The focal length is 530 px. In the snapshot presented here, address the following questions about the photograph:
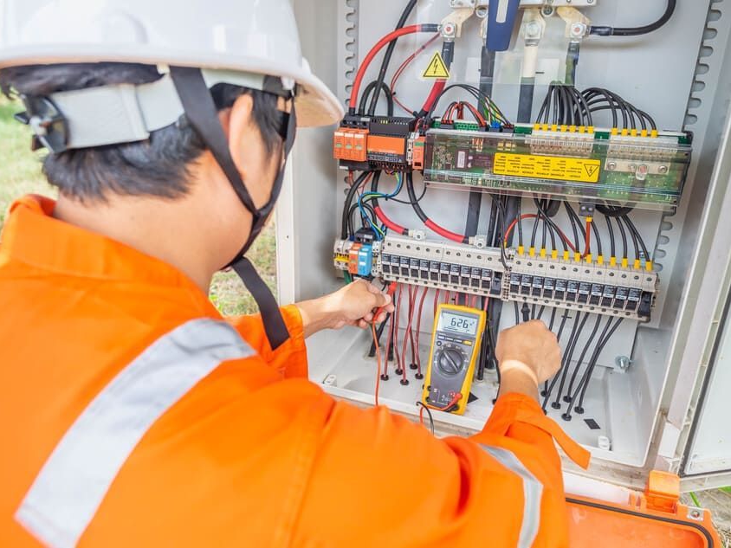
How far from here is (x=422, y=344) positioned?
1722 millimetres

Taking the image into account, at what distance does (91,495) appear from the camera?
474mm

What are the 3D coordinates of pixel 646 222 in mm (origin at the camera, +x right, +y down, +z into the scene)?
(730, -133, 1399)

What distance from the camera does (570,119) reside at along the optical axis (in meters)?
1.30

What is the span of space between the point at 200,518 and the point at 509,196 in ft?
3.90

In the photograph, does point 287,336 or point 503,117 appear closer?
point 287,336

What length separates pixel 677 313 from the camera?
3.58 ft

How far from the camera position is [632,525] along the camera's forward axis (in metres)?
1.05

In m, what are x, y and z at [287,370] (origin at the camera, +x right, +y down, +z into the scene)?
(-0.17, 0.21, 1.16)

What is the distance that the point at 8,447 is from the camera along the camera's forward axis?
0.49 metres

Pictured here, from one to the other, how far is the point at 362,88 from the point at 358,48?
11cm

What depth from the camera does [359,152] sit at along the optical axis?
4.58 ft

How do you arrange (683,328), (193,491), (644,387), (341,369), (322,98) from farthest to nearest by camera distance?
(341,369) → (644,387) → (683,328) → (322,98) → (193,491)

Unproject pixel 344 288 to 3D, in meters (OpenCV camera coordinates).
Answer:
(-0.05, 0.04, 1.34)

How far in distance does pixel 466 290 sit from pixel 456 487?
89 centimetres

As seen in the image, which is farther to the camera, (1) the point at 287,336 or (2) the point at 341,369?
(2) the point at 341,369

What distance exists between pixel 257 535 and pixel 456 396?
0.98 m

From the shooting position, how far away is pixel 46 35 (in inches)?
24.9

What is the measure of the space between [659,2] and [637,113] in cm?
25

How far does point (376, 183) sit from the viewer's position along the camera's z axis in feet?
5.17

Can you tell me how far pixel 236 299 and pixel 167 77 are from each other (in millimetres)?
2381

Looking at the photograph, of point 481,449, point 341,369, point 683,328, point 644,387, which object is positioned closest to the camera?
point 481,449

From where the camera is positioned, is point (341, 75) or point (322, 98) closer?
point (322, 98)
